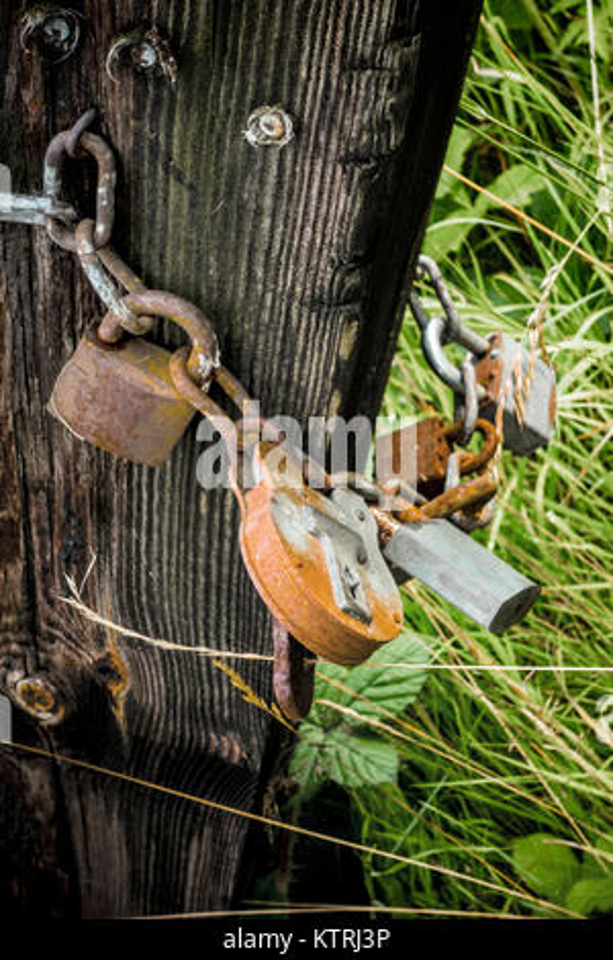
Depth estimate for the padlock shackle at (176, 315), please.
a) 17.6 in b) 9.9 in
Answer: a
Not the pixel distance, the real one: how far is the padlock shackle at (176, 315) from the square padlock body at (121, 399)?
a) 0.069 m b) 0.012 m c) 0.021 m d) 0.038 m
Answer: d
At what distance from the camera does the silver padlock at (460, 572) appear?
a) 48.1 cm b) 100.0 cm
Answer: a
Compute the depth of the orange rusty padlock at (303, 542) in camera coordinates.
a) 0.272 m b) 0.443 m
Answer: b
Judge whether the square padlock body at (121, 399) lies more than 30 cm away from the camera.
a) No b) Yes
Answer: b
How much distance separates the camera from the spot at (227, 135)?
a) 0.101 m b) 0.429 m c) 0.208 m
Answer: b
